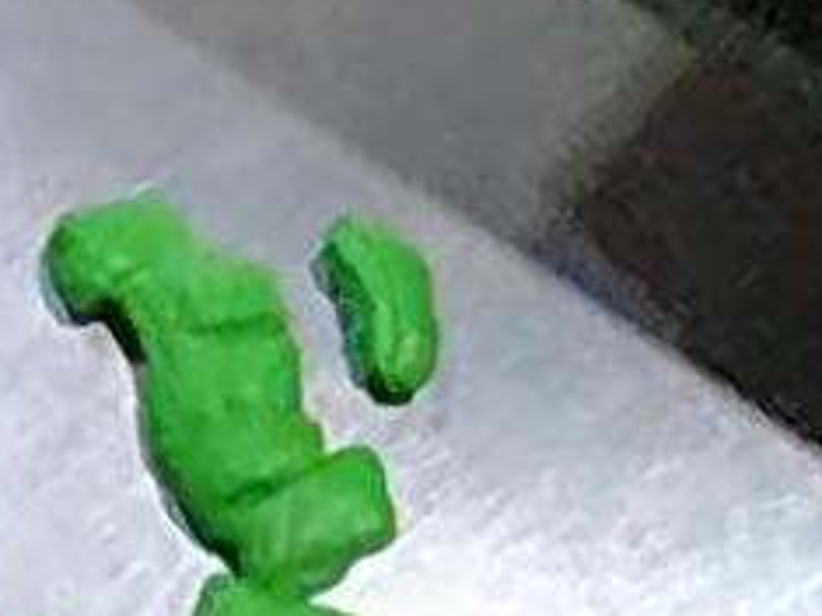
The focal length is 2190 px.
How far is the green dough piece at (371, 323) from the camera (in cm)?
62.1
